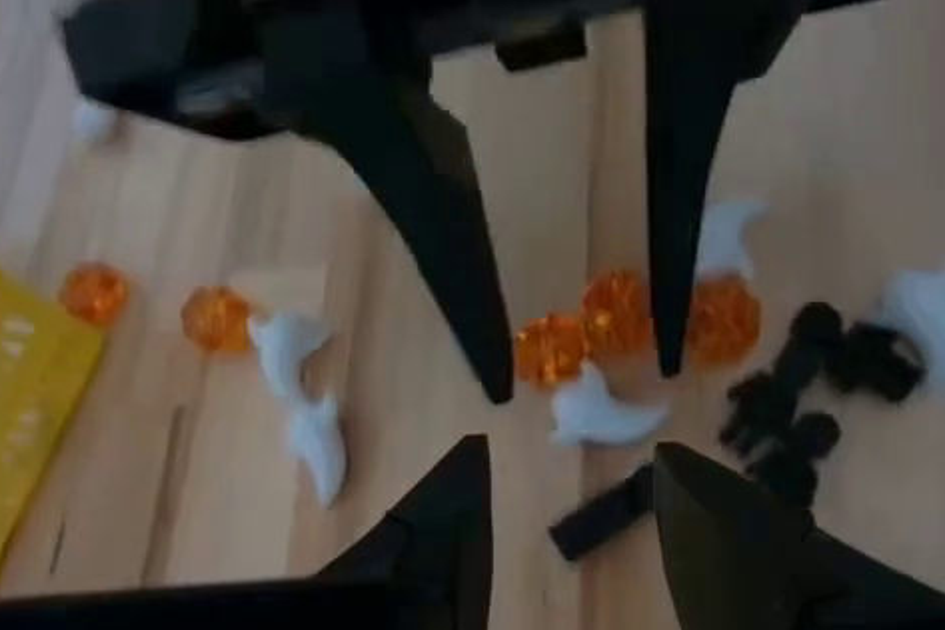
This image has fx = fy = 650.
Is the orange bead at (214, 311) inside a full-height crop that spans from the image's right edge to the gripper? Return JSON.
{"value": "no"}

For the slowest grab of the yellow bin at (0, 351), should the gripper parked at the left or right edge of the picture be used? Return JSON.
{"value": "right"}

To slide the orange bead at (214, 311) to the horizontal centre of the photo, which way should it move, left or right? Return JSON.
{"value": "right"}

